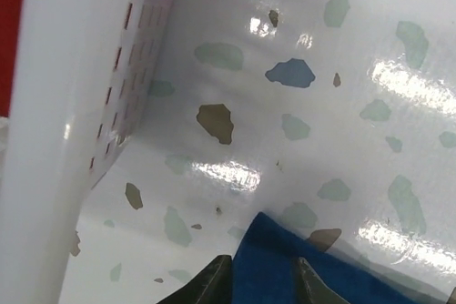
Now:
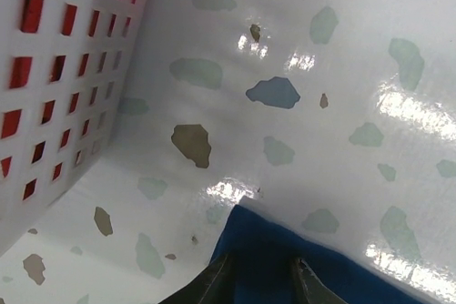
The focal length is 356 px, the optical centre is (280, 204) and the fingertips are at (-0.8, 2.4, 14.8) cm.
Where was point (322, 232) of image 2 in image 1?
[335, 200]
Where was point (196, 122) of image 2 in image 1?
[219, 102]
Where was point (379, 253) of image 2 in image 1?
[387, 217]
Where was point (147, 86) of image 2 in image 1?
[174, 70]
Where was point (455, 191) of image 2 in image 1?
[455, 160]
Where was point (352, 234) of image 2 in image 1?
[363, 201]
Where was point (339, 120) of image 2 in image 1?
[350, 98]
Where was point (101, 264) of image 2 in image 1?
[132, 235]
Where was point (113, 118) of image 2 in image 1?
[144, 101]
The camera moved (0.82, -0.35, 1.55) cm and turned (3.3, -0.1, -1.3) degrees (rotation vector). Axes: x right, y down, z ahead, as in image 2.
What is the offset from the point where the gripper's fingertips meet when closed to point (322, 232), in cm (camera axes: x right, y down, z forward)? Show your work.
In image 1: (335, 200)
Lens distortion: small
Corrected for the turn = (335, 200) rotated by (-3.3, 0.1, 1.3) degrees = (336, 222)
Shift in x = 336 - 322 = 14 px
Pixels from centre = 336 - 280 = 56 px
Depth = (focal length × move right - pixels from centre × move ahead) / shift = (356 × 0.82 - 56 × 1.55) / 14 = (291.92 - 86.8) / 14 = 205.12 / 14 = 14.7 cm
Right of the camera = (x - centre x) × depth / focal length = (322 - 280) × 14.7 / 356 = 1.7 cm
Down from the camera = (y - centre y) × depth / focal length = (232 - 204) × 14.7 / 356 = 1.2 cm
Offset = (right, down, depth) - fingertips = (1.7, 1.2, 14.7) - (-0.8, 2.4, 14.8) = (2.5, -1.2, -0.1) cm
Between the fingers? maybe
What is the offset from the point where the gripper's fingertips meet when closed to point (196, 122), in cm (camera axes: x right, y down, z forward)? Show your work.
In image 1: (219, 102)
Lens distortion: small
Corrected for the turn = (219, 102) rotated by (-3.3, 0.1, 1.3) degrees = (223, 123)
Shift in x = 223 - 196 = 27 px
Pixels from centre = 223 - 280 = -57 px
Depth = (focal length × move right - pixels from centre × move ahead) / shift = (356 × 0.82 - (-57) × 1.55) / 27 = (291.92 - (-88.35)) / 27 = 380.27 / 27 = 14.1 cm
Right of the camera = (x - centre x) × depth / focal length = (196 - 280) × 14.1 / 356 = -3.3 cm
Down from the camera = (y - centre y) × depth / focal length = (122 - 204) × 14.1 / 356 = -3.2 cm
Offset = (right, down, depth) - fingertips = (-3.3, -3.2, 14.1) - (-0.8, 2.4, 14.8) = (-2.5, -5.6, -0.7) cm
Between the fingers? no
